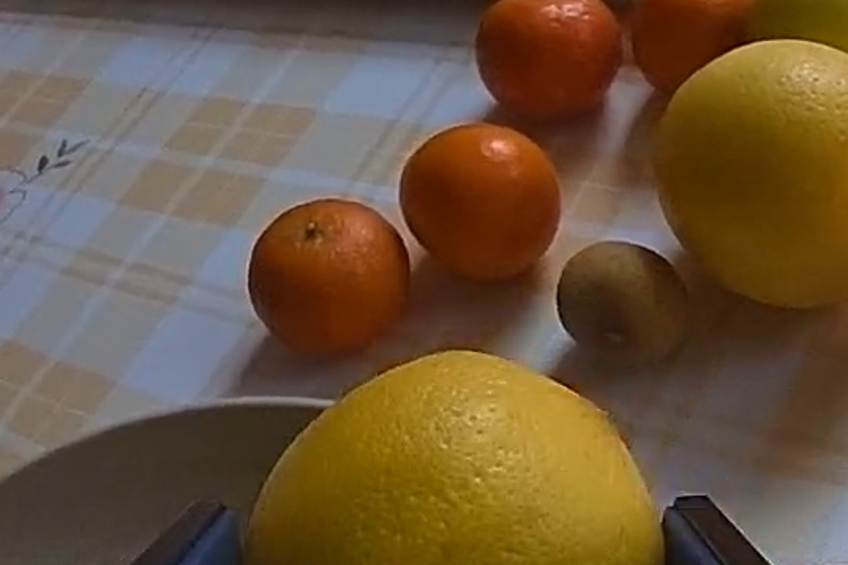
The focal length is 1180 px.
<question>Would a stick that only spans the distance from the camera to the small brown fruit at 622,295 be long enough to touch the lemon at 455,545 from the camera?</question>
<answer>yes</answer>
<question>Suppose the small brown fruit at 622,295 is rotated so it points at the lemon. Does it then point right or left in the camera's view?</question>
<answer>left</answer>
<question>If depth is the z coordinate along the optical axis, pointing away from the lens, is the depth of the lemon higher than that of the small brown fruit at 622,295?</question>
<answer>no</answer>
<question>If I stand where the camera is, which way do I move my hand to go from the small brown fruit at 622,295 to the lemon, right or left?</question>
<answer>left</answer>
